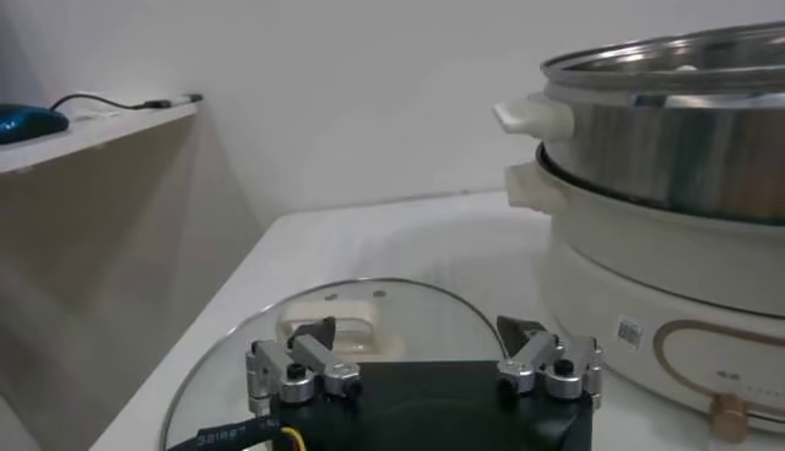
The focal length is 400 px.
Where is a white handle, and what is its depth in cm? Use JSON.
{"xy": [535, 117], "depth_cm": 27.0}
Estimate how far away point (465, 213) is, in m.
0.605
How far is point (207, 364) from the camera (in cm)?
37.5
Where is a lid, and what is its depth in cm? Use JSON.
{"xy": [405, 320], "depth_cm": 39.0}
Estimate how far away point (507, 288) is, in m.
0.423
